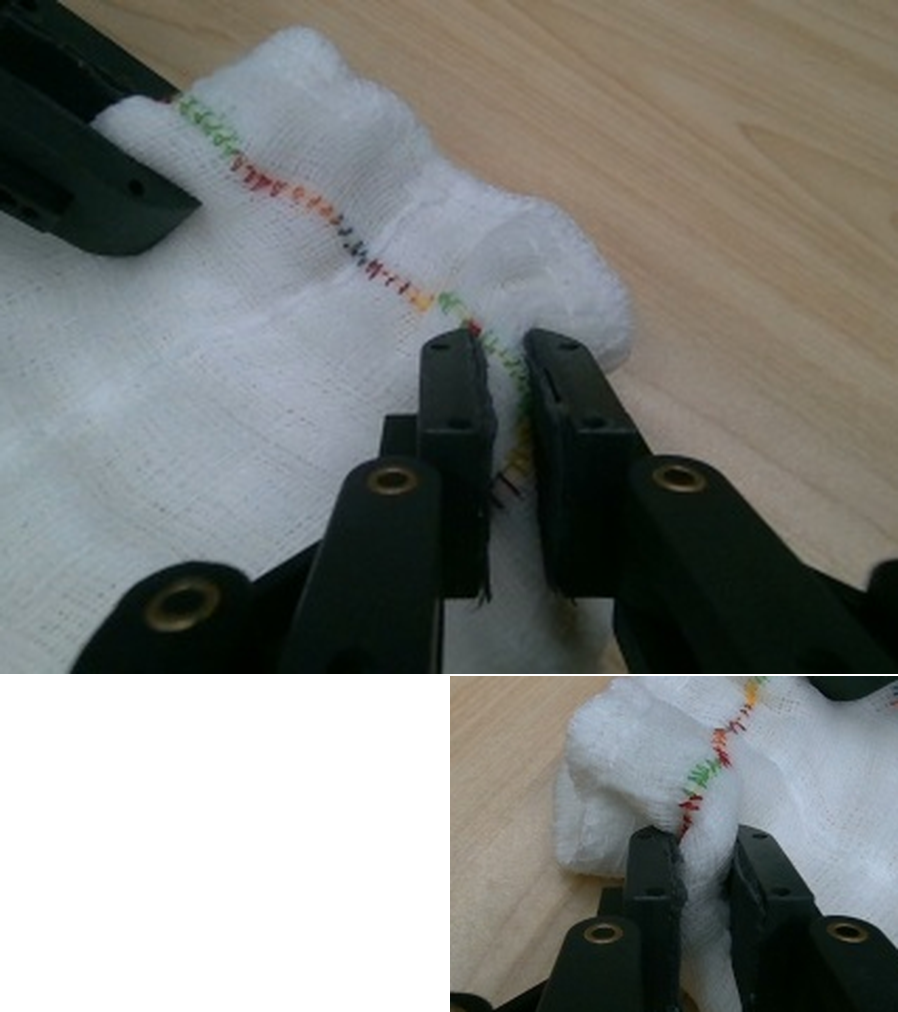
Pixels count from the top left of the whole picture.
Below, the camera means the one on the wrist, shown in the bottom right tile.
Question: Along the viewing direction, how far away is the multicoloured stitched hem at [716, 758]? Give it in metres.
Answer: 0.097 metres from the camera.

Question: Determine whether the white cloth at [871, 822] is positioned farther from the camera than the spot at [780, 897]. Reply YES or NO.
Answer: YES

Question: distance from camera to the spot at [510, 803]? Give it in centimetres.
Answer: Somewhere near 11.8 centimetres.

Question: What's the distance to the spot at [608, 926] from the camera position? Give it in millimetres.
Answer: It's roughly 71 millimetres from the lens.

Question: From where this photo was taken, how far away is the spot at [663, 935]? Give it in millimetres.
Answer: About 74 millimetres.

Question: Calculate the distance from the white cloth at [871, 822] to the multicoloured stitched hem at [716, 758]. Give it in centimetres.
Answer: approx 4.4 centimetres

